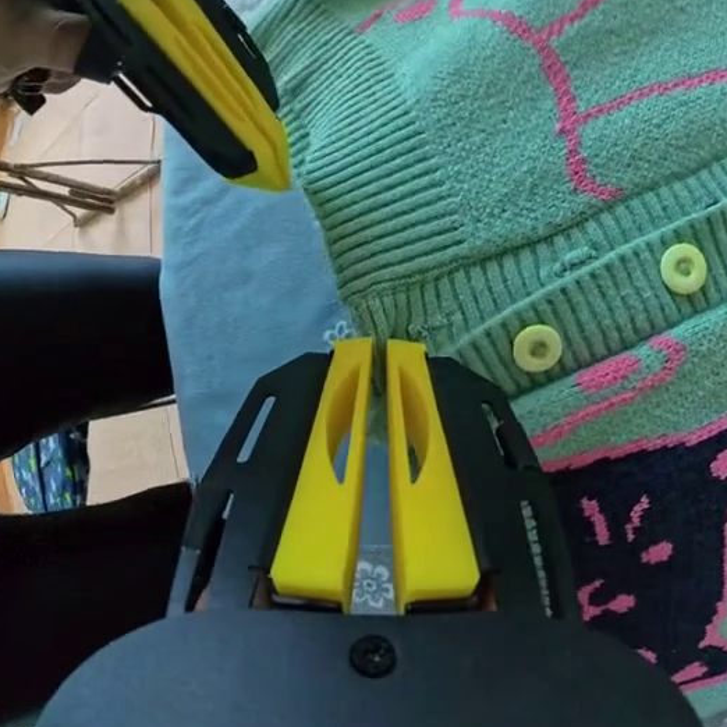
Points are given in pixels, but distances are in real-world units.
measured distance the spot at pixel (280, 631) to the spot at pixel (282, 683) ... 0.8cm.
the spot at pixel (282, 683) distance from lens ... 4.3cm.
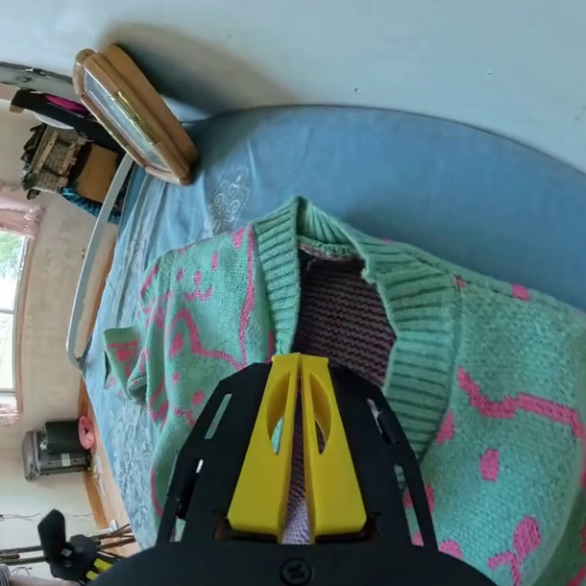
measured distance the spot at pixel (498, 270) to the spot at pixel (71, 230) ... 369.0cm.
the spot at pixel (71, 230) distance from lens ... 255.7cm.
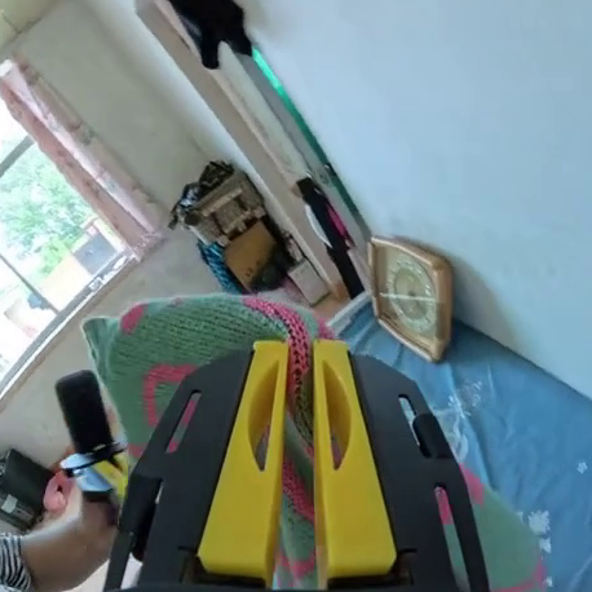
measured distance the spot at pixel (500, 57) to the spot at pixel (446, 241) ... 66.1cm.
the spot at pixel (273, 217) distance from lens ... 308.4cm.
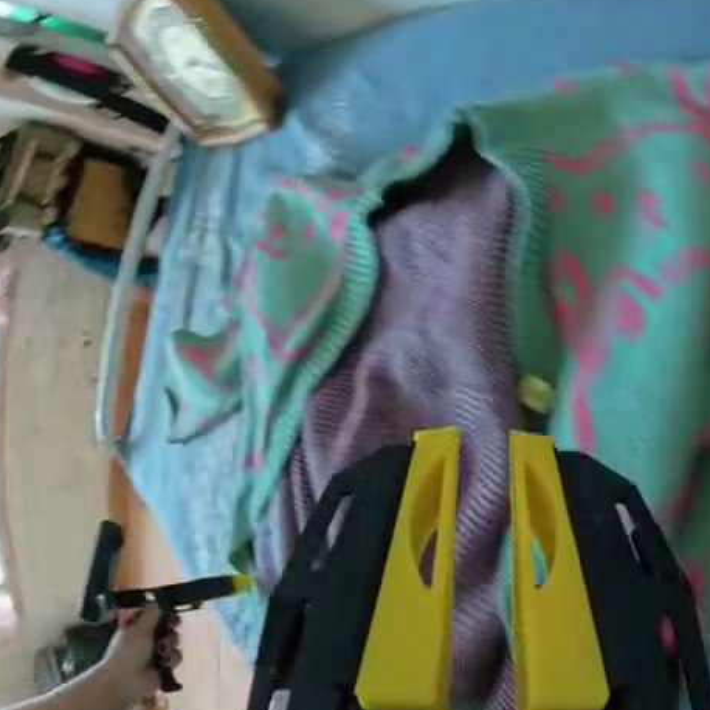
measured distance the spot at pixel (214, 172) to the spot at pixel (639, 375) ... 109.1cm.
the spot at pixel (214, 172) distance from lens ... 105.8cm.
